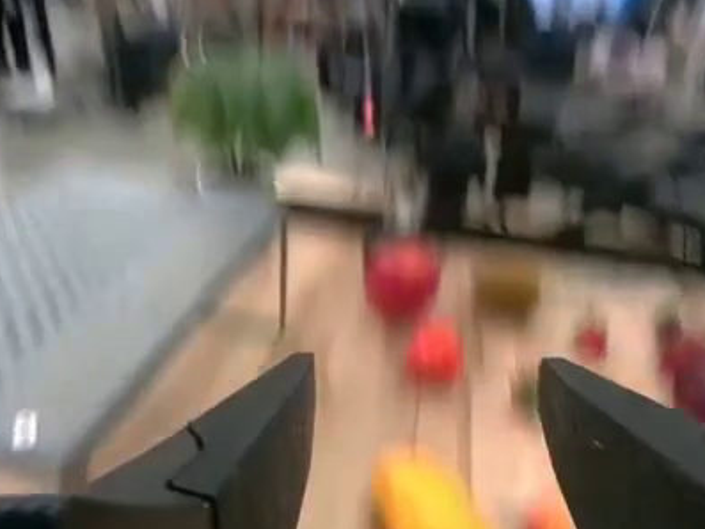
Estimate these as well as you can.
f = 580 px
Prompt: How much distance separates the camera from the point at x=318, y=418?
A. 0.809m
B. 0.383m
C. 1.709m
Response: B

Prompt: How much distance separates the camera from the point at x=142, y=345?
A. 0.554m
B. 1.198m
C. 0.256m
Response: C

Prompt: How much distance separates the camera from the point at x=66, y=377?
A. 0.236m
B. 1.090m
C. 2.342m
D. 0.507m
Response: A

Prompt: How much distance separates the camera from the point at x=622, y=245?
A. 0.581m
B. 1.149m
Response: A

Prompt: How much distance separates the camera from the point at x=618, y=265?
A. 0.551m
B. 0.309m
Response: A

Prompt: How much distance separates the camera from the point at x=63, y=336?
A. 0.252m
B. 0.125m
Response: A

